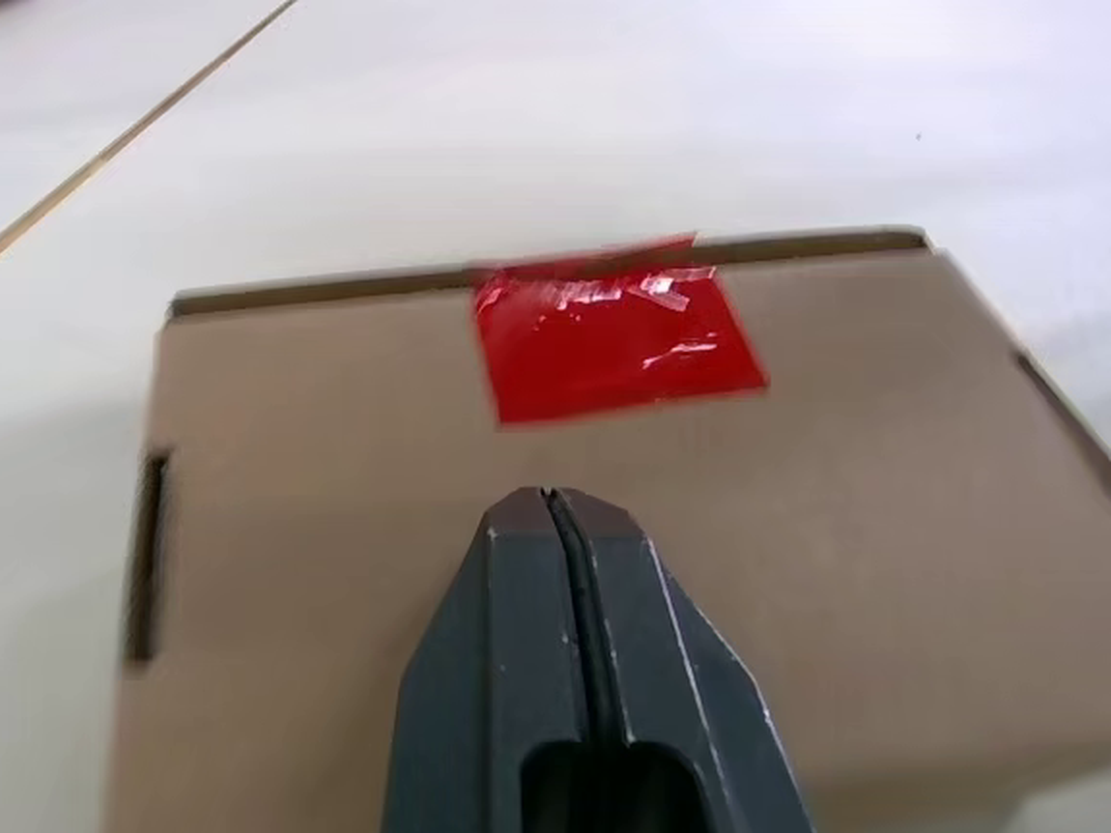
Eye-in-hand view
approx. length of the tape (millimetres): 43
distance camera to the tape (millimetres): 120
